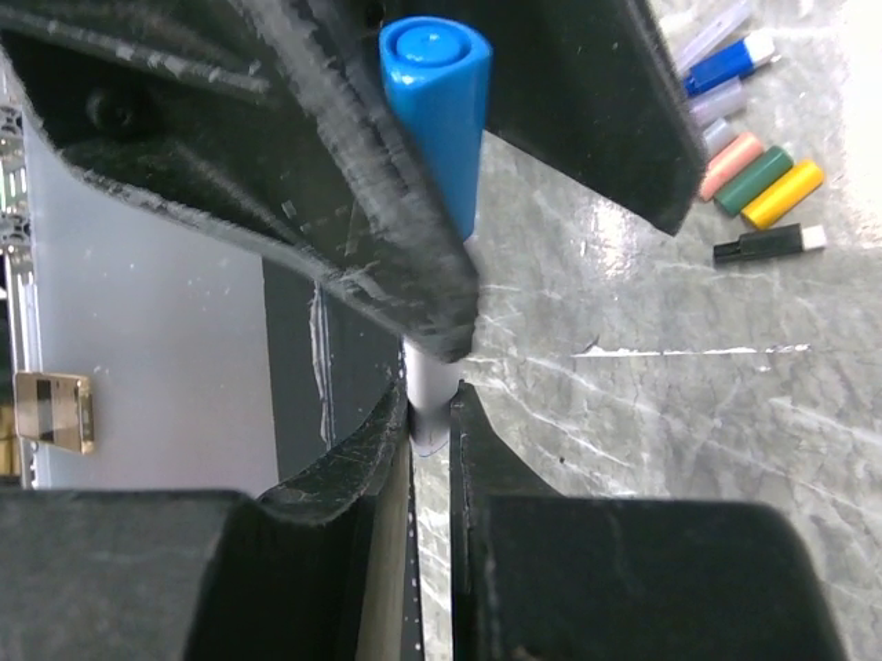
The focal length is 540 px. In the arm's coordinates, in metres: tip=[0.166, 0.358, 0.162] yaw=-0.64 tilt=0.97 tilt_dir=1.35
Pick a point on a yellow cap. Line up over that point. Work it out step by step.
Yellow cap: at (791, 189)
Going straight down, the gripper lands at: (592, 359)
Offset right in the picture ≈ 0.086 m
Offset up in the picture ≈ 0.074 m
Picture right, in the arm's axes = (cos(yaw), sin(yaw)) = (cos(-0.64), sin(-0.64)) = (0.802, -0.597)
Picture up, in the arm's axes = (-sin(yaw), cos(yaw)) = (0.597, 0.802)
Move = offset right × picture right + offset up × picture up = 0.086 × (0.802, -0.597) + 0.074 × (0.597, 0.802) = (0.113, 0.008) m
Target = tip + move = (0.166, 0.358) + (0.113, 0.008) = (0.279, 0.366) m
Length of the move = √(0.113² + 0.008²) = 0.113 m
Lined up already (within 0.02 m)? 0.113 ≥ 0.02, so no
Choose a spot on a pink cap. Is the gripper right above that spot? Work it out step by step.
Pink cap: at (746, 150)
Going straight down, the gripper lands at: (592, 359)
Offset right in the picture ≈ 0.070 m
Offset up in the picture ≈ 0.092 m
Picture right, in the arm's axes = (cos(yaw), sin(yaw)) = (cos(-0.64), sin(-0.64)) = (0.802, -0.597)
Picture up, in the arm's axes = (-sin(yaw), cos(yaw)) = (0.597, 0.802)
Move = offset right × picture right + offset up × picture up = 0.070 × (0.802, -0.597) + 0.092 × (0.597, 0.802) = (0.111, 0.032) m
Target = tip + move = (0.166, 0.358) + (0.111, 0.032) = (0.277, 0.390) m
Length of the move = √(0.111² + 0.032²) = 0.116 m
Lined up (within 0.02 m)? 0.116 ≥ 0.02, so no
